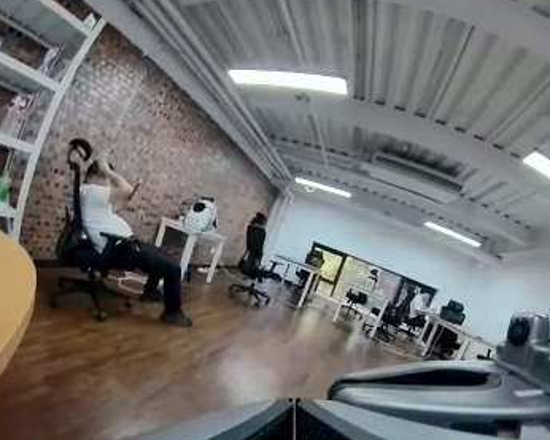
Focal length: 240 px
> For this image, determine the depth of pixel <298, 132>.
425 cm
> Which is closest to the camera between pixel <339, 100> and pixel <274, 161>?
pixel <339, 100>
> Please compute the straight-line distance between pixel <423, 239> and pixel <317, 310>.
275 cm
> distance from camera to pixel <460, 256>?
427 cm
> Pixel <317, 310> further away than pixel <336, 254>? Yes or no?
no
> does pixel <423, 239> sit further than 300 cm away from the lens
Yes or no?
yes
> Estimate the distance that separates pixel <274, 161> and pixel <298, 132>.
87 cm
